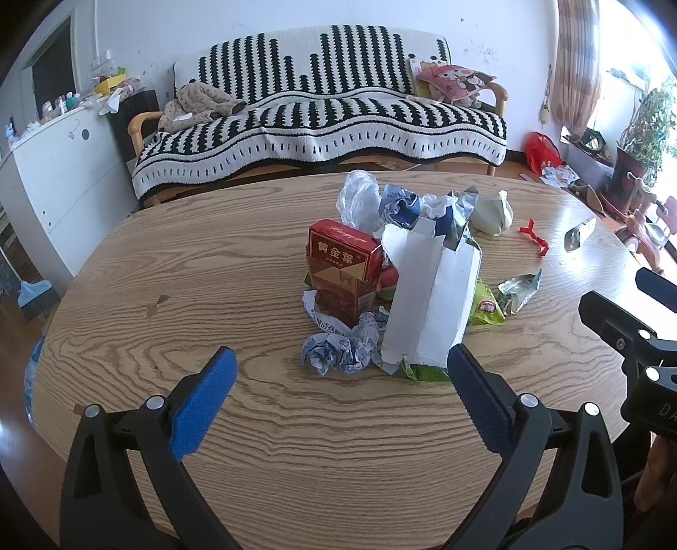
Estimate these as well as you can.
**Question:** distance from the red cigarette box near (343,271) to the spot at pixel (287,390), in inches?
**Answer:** Roughly 4.4 in

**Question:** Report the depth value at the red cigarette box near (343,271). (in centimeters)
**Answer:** Roughly 20.4 cm

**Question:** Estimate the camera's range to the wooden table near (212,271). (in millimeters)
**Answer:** Roughly 307 mm

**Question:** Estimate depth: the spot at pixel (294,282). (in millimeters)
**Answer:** Roughly 288 mm

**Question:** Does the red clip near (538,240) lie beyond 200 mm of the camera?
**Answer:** Yes

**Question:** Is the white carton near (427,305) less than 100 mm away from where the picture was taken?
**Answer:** No

